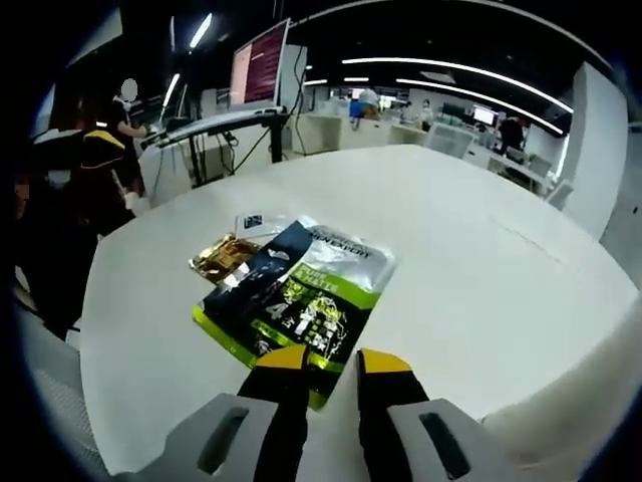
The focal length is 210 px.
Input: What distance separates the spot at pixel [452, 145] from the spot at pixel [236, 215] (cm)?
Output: approximately 173 centimetres
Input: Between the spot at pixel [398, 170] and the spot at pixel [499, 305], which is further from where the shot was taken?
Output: the spot at pixel [398, 170]
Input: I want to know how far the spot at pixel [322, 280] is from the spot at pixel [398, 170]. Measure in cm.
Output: approximately 39 centimetres
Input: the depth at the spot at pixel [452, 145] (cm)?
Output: approximately 135 centimetres
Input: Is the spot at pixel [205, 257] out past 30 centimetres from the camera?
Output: no
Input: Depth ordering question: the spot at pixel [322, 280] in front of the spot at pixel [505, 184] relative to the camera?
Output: yes
